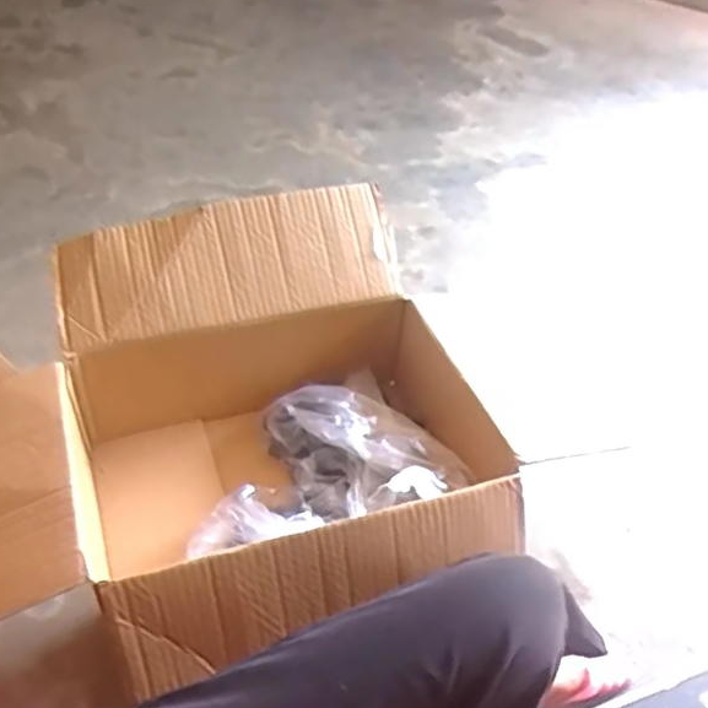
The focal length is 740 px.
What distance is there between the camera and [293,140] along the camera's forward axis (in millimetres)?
1738

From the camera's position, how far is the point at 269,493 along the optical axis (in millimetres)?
775

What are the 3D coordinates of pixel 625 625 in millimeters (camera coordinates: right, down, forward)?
(352, 354, 953)

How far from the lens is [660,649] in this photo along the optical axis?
0.938 metres

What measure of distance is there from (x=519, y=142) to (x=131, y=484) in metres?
1.349

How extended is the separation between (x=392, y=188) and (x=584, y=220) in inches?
16.79

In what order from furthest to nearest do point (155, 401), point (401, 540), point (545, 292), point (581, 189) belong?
point (581, 189) → point (545, 292) → point (155, 401) → point (401, 540)

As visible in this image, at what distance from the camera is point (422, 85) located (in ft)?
6.387

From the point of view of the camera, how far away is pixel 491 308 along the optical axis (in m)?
1.474

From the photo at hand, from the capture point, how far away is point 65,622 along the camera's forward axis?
0.881m

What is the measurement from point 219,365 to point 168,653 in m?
0.332

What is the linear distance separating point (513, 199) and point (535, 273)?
18.7cm

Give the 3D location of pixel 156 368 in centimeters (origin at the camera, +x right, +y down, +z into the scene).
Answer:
(-21.5, 1.7, 79.9)

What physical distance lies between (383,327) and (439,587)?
43.0 centimetres

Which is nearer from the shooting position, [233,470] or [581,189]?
[233,470]

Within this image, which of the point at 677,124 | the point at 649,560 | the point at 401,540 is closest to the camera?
the point at 401,540

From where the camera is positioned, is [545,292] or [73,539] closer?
[73,539]

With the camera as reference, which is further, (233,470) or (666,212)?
(666,212)

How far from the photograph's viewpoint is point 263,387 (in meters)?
0.886

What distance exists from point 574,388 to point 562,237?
0.372 m

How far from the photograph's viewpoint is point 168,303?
0.799m

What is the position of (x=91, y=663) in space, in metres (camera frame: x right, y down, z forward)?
(-0.323, 0.380, 0.868)

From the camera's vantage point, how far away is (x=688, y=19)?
239.8 cm
